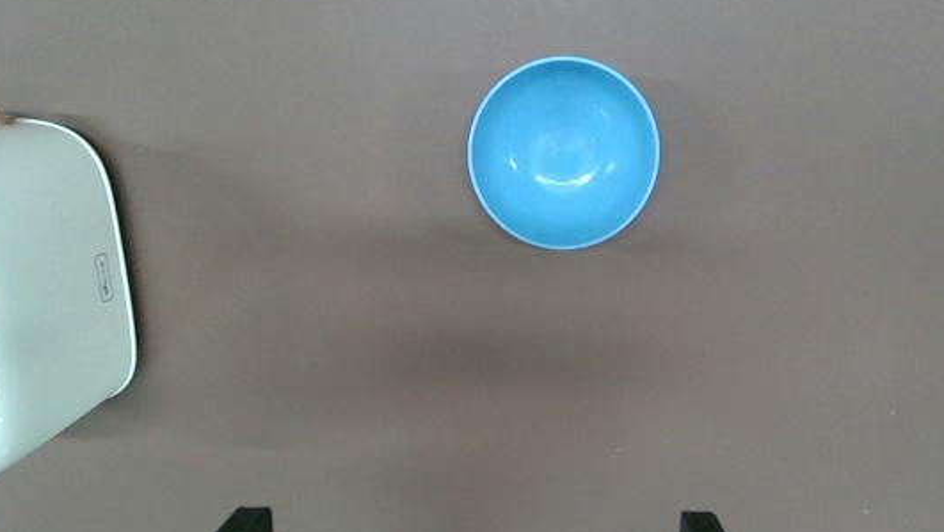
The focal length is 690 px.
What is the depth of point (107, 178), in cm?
53.7
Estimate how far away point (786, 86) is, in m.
0.519
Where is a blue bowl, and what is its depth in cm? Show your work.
Position in the image: (562, 150)
Edge pixels: (563, 57), (563, 248)
Size in the image = 248 - 57 = 191 px
Real size ≈ 13.5 cm
Distance from the camera = focal length × real size / size in the image = 690 × 13.5 / 191 = 48.8 cm
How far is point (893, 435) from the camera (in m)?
0.595
